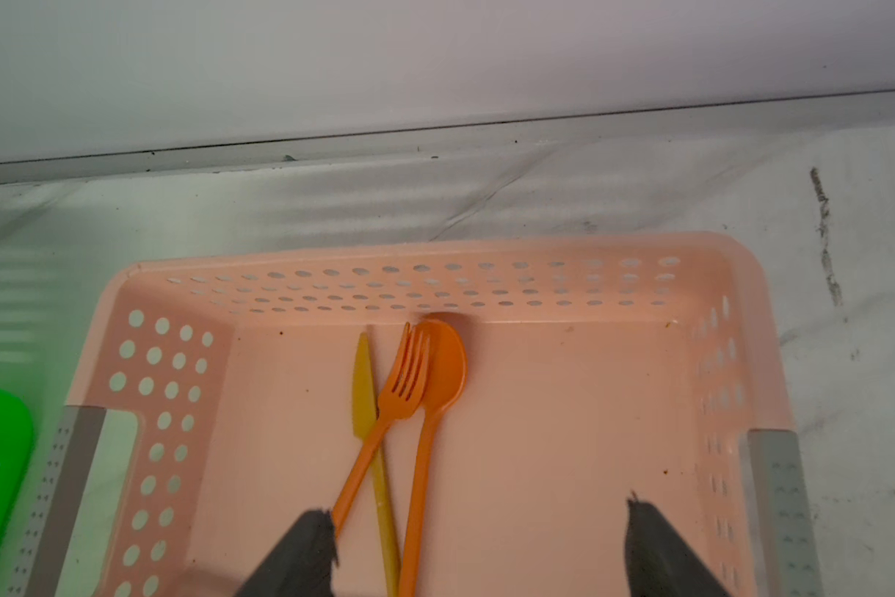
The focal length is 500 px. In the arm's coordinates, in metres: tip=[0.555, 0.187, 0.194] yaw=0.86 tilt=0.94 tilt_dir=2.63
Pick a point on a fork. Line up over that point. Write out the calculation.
Fork: pixel (404, 385)
Where the gripper would land: (559, 513)
Error right in the image ≈ -0.077 m
Error up in the image ≈ 0.059 m
Image right, in the arm's axes = (cos(yaw), sin(yaw)) = (cos(0.86), sin(0.86)) = (0.652, 0.758)
Image up, in the arm's axes = (-sin(yaw), cos(yaw)) = (-0.758, 0.652)
Move = error right × image right + error up × image up = -0.077 × (0.652, 0.758) + 0.059 × (-0.758, 0.652) = (-0.095, -0.020) m
Target = tip + move = (0.555, 0.187) + (-0.095, -0.020) = (0.460, 0.167) m
Length of the move = √((-0.095)² + (-0.020)²) = 0.097 m
Lined up to begin with (within 0.02 m)? 0.097 ≥ 0.02, so no
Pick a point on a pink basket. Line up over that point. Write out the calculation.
Pink basket: pixel (620, 333)
Where the gripper would land: (559, 513)
Error right in the image ≈ 0.038 m
Error up in the image ≈ 0.078 m
Image right, in the arm's axes = (cos(yaw), sin(yaw)) = (cos(0.86), sin(0.86)) = (0.652, 0.758)
Image up, in the arm's axes = (-sin(yaw), cos(yaw)) = (-0.758, 0.652)
Move = error right × image right + error up × image up = 0.038 × (0.652, 0.758) + 0.078 × (-0.758, 0.652) = (-0.034, 0.080) m
Target = tip + move = (0.555, 0.187) + (-0.034, 0.080) = (0.521, 0.267) m
Length of the move = √((-0.034)² + 0.080²) = 0.087 m
Lined up to begin with (within 0.02 m)? 0.087 ≥ 0.02, so no
